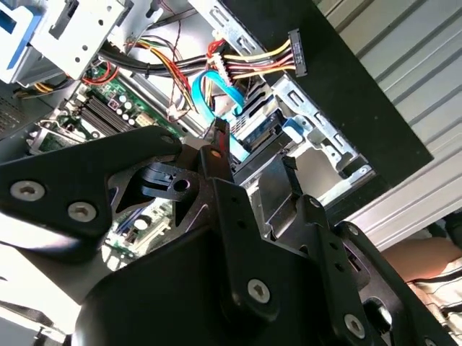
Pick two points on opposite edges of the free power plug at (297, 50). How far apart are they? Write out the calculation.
Actual span ≈ 2.4 cm
Opposite edges: (293, 29), (302, 75)
Span in pixels = sqrt((302 - 293)^2 + (75 - 29)^2) = 47 px
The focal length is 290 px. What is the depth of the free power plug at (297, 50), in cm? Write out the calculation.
Depth = focal length * actual span / span in pixels = 290 * 2.4 / 47 = 14.8 cm
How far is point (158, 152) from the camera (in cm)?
10.2
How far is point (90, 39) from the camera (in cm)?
17.9
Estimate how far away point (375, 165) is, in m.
0.205
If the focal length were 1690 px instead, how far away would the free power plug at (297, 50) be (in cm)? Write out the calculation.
Depth = focal length * actual span / span in pixels = 1690 * 2.4 / 47 = 86.3 cm
